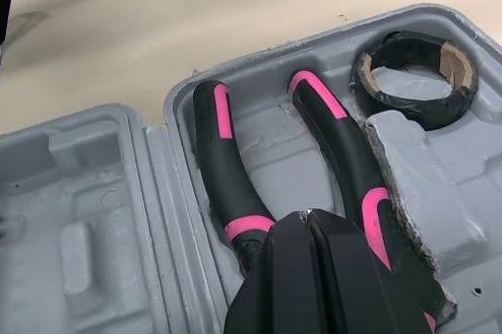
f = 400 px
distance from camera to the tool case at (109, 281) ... 117 mm
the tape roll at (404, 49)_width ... 43 mm
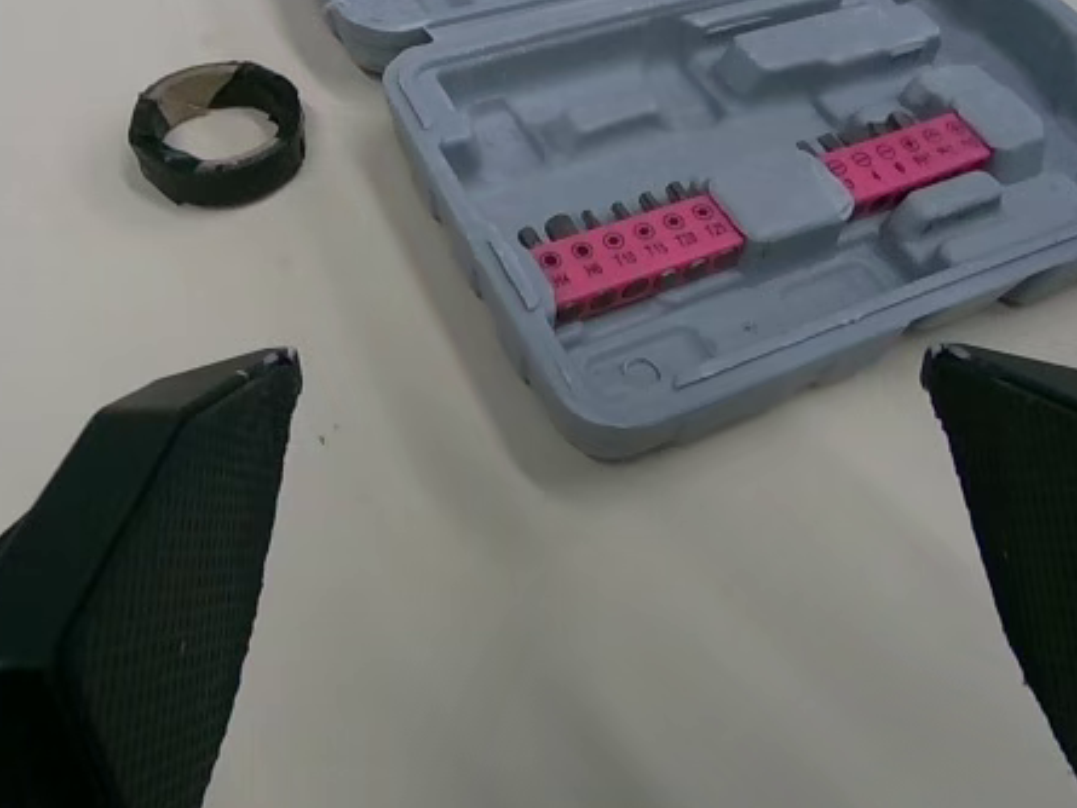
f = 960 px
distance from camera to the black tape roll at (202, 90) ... 253 mm
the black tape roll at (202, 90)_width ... 41 mm
